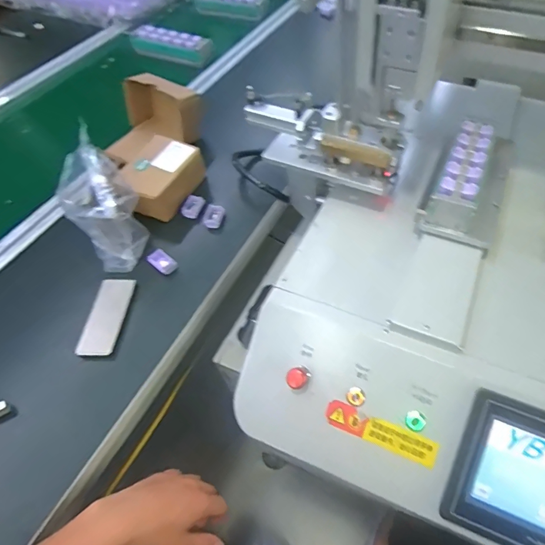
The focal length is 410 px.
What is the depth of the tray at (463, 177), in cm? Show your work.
Opposite edges: (485, 123), (443, 231)
Physical size ≈ 15.7 cm
Size in pixels = sqrt((485 - 443)^2 + (231 - 123)^2) = 116 px
Depth = focal length * physical size / size in pixels = 410 * 15.7 / 116 = 55.5 cm
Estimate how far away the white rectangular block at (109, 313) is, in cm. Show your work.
Opposite edges: (120, 279), (91, 356)
Physical size ≈ 10.9 cm
Size in pixels = sqrt((120 - 91)^2 + (356 - 279)^2) = 82 px
Depth = focal length * physical size / size in pixels = 410 * 10.9 / 82 = 54.5 cm
